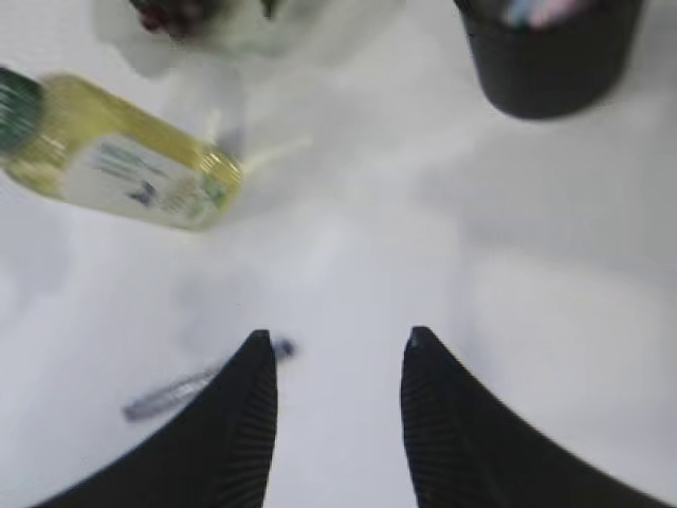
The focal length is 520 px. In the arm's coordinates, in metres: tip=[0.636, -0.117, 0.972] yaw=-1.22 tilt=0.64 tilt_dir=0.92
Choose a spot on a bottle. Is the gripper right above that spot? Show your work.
Bottle: pixel (116, 159)
Spot straight below the gripper: (451, 309)
Offset right in the picture ~ -0.157 m
Offset up in the picture ~ 0.080 m
Picture right, in the arm's axes = (cos(yaw), sin(yaw)) = (cos(-1.22), sin(-1.22)) = (0.344, -0.939)
Picture up, in the arm's axes = (-sin(yaw), cos(yaw)) = (0.939, 0.344)
Move = offset right * picture right + offset up * picture up = -0.157 * (0.344, -0.939) + 0.080 * (0.939, 0.344) = (0.021, 0.175) m
New position = tip + move = (0.636, -0.117) + (0.021, 0.175) = (0.657, 0.058) m
Distance to move = sqrt(0.021**2 + 0.175**2) = 0.176 m
Lined up (within 0.02 m)? 0.176 >= 0.02, so no
